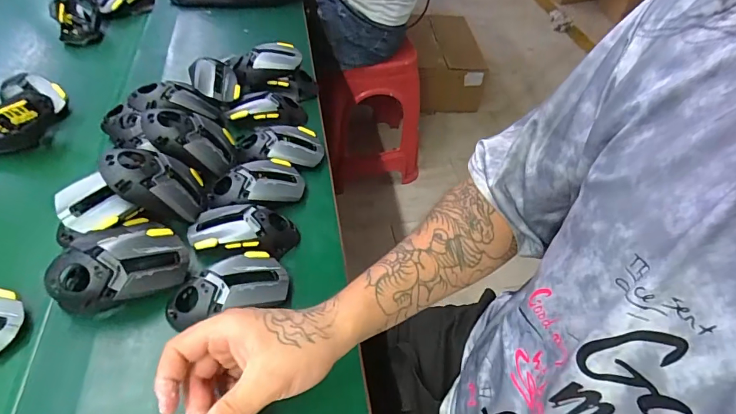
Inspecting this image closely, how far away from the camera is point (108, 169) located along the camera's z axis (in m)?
0.433

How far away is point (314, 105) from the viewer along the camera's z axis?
26.69 inches

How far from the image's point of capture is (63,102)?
0.595 metres

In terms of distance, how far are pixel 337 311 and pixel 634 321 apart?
0.202 meters

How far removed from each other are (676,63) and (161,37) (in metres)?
0.782

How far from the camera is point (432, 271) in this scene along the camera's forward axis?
0.383 metres

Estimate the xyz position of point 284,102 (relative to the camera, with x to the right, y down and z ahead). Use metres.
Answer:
(-0.123, -0.156, 0.629)

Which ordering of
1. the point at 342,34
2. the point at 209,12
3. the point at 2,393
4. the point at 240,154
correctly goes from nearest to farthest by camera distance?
the point at 2,393, the point at 240,154, the point at 209,12, the point at 342,34

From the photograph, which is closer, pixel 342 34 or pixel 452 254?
pixel 452 254

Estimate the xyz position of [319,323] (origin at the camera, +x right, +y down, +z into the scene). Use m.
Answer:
(-0.038, 0.090, 0.328)

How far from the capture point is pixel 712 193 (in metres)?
0.209

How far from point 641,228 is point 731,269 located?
0.148 feet

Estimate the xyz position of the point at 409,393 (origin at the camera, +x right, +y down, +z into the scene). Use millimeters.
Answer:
(51, 227, 518)

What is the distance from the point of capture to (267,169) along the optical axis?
21.00 inches

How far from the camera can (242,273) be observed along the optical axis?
0.433 m

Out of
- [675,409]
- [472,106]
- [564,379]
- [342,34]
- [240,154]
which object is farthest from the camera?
[472,106]

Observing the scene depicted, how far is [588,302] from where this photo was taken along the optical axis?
10.50 inches

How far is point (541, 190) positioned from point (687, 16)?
155mm

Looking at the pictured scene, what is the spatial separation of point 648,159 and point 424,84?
1.402 metres

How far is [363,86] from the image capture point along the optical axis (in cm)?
124.0

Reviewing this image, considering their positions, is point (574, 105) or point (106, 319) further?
point (106, 319)

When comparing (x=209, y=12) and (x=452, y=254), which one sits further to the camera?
(x=209, y=12)

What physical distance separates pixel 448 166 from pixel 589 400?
140.8cm
